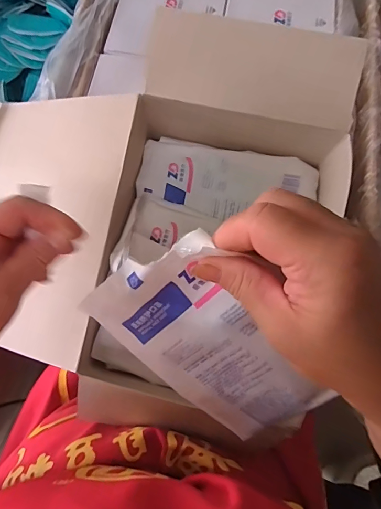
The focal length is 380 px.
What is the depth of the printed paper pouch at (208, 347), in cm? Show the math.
Endpoints: (125, 259), (276, 424)
Physical size ~ 15.0 cm
Apparent size = sqrt((276 - 125)**2 + (424 - 259)**2) = 224 px
Depth = focal length * physical size / apparent size = 380 * 15.0 / 224 = 25.4 cm
